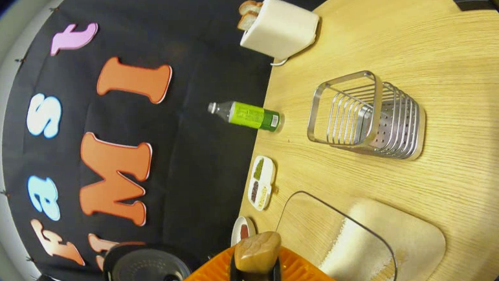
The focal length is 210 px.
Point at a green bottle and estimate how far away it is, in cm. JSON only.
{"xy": [246, 114], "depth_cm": 53.0}
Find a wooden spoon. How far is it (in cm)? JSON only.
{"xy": [256, 254], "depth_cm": 10.4}
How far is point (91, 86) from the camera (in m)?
0.586
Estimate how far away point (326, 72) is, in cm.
39.3
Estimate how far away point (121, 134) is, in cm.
66.5
